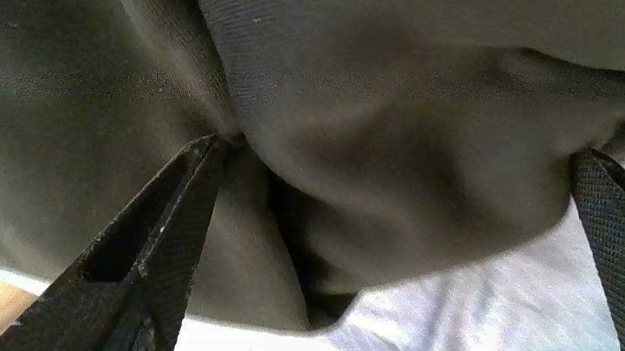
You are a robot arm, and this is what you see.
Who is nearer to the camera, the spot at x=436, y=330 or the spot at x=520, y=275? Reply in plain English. Closer: the spot at x=520, y=275
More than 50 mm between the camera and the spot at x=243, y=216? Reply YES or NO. YES
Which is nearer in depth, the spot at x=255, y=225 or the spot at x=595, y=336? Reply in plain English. The spot at x=255, y=225, it seems.
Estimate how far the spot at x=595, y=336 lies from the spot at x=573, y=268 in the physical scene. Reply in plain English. Around 35 mm, point to point.
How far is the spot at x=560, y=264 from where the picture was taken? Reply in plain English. I'd say 145 mm.
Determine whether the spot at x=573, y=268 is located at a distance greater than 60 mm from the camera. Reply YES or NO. YES
